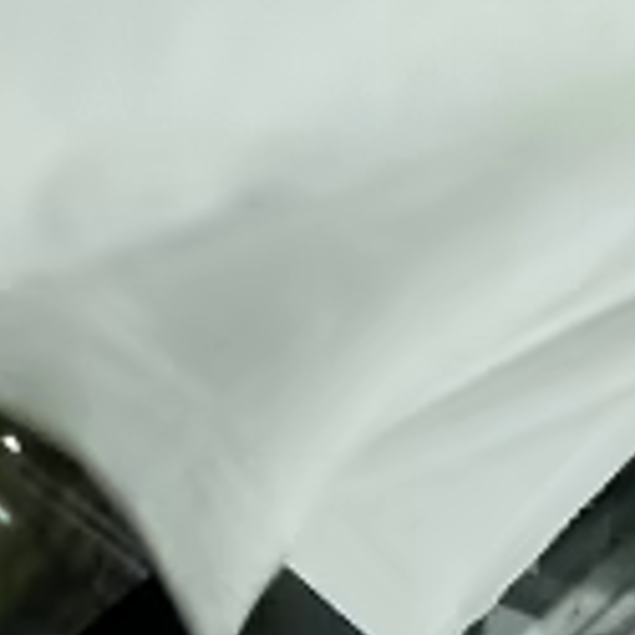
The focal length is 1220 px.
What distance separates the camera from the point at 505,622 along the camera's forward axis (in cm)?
51.7

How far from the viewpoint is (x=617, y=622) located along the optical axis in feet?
2.045

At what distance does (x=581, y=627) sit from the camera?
58.5 cm

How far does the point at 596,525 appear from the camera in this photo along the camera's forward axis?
55.9 cm
